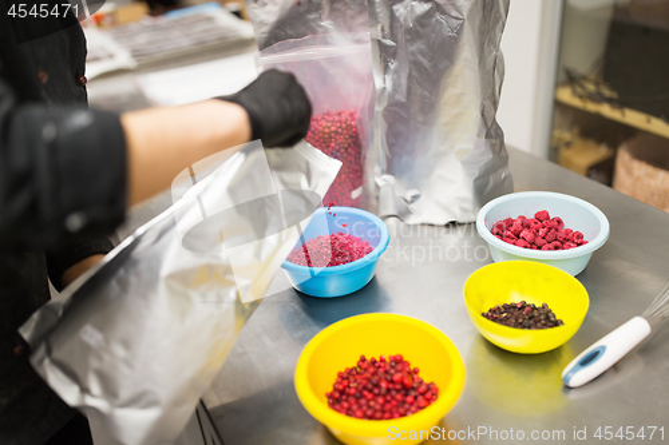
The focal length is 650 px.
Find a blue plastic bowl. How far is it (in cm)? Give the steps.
Location: (344, 271)
Edge pixels: (304, 293), (373, 215)
Span in the image = √((373 - 304)² + (293 - 215)²) = 104 px
Real span ≈ 13.6 cm
Depth = focal length · real span / span in the image = 650 · 13.6 / 104 = 85.0 cm
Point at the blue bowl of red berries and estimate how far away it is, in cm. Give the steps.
Location: (543, 229)
Edge pixels: (476, 222), (608, 235)
Span in the image = √((608 - 476)² + (235 - 222)²) = 133 px
Real span ≈ 17.8 cm
Depth = focal length · real span / span in the image = 650 · 17.8 / 133 = 87.0 cm
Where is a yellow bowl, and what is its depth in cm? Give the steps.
Location: (377, 344)
Edge pixels: (295, 377), (463, 370)
Span in the image = √((463 - 295)² + (377 - 370)²) = 168 px
Real span ≈ 18.4 cm
Depth = focal length · real span / span in the image = 650 · 18.4 / 168 = 71.2 cm
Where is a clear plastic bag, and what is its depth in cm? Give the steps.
Location: (335, 102)
Edge pixels: (317, 35), (360, 206)
Span in the image = √((360 - 317)² + (206 - 35)²) = 176 px
Real span ≈ 25.6 cm
Depth = focal length · real span / span in the image = 650 · 25.6 / 176 = 94.5 cm
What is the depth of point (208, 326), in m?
0.629
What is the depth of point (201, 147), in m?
0.587
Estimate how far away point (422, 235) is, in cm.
98.1
